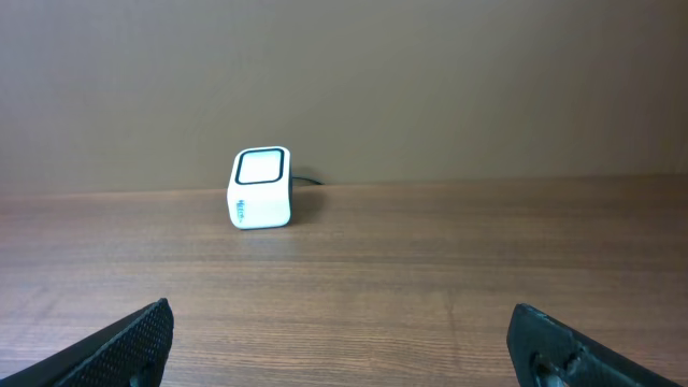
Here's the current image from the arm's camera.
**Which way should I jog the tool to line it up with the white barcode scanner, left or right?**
Left.

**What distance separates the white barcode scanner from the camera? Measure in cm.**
50.3 cm.

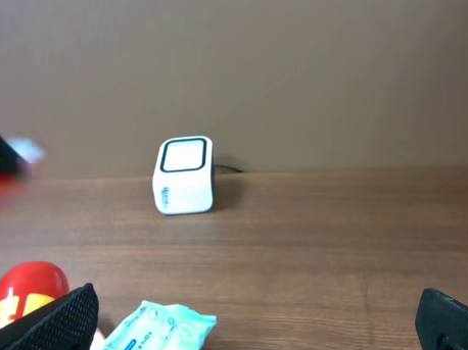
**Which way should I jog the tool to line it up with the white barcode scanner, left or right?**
Left.

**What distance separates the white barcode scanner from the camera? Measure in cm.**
50.1 cm.

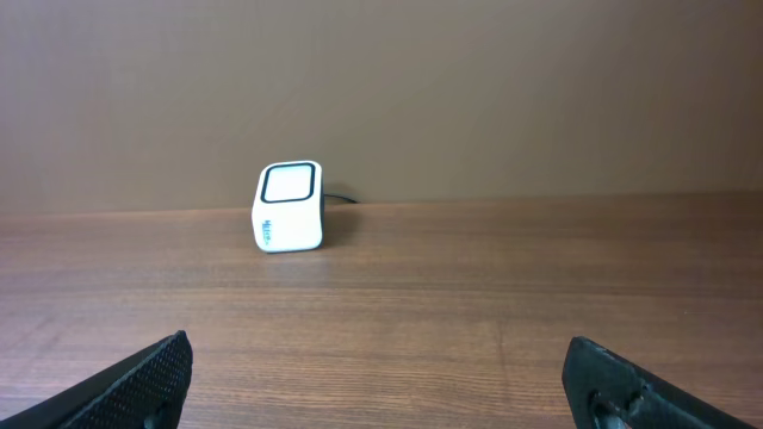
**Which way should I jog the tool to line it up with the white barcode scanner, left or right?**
Left.

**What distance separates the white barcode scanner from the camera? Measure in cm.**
50.2 cm.

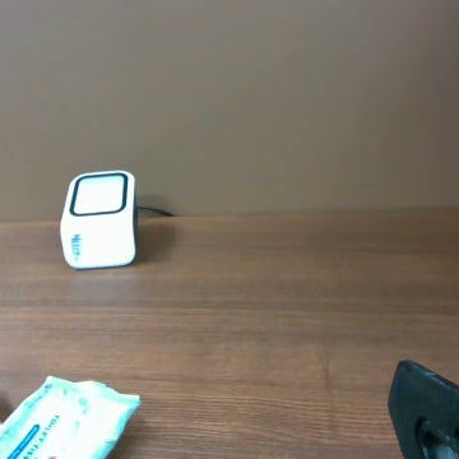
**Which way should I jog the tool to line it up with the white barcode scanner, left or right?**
Left.

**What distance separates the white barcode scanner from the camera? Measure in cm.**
50.8 cm.

